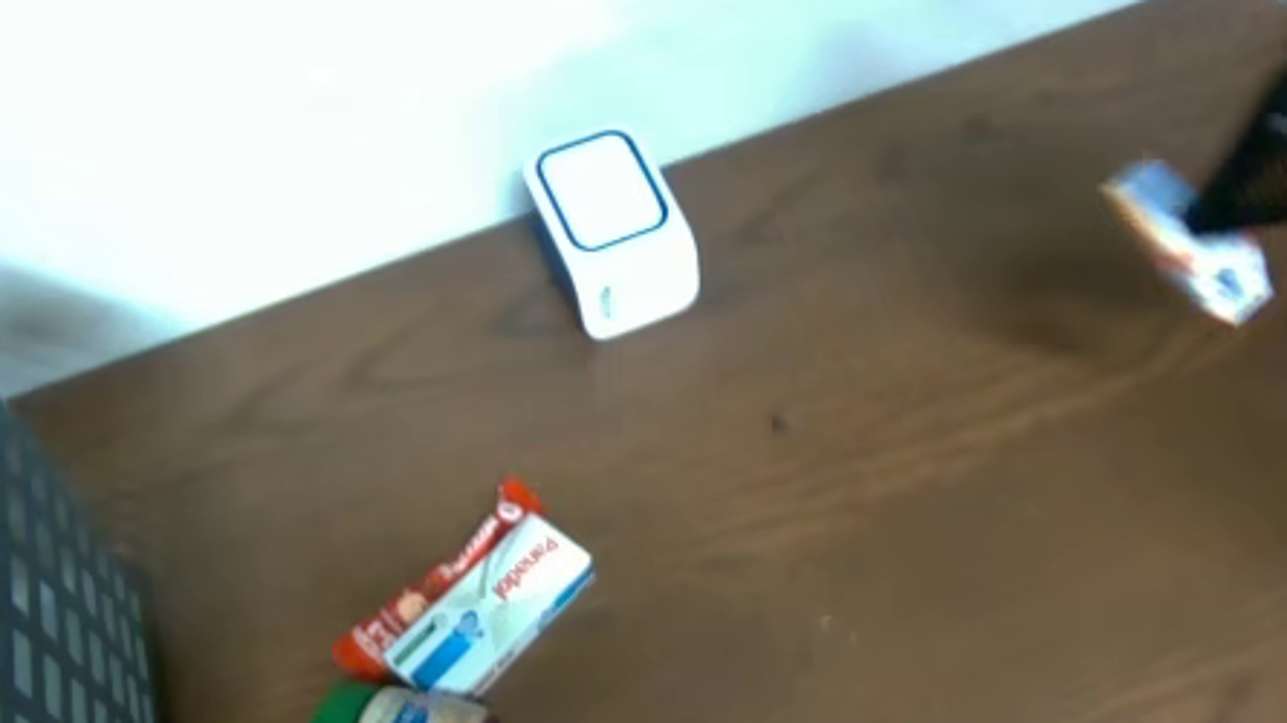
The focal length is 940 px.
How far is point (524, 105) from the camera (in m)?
0.674
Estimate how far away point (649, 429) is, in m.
0.622
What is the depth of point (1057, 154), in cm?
73.4
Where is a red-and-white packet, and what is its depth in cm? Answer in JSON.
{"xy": [360, 652], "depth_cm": 53.9}
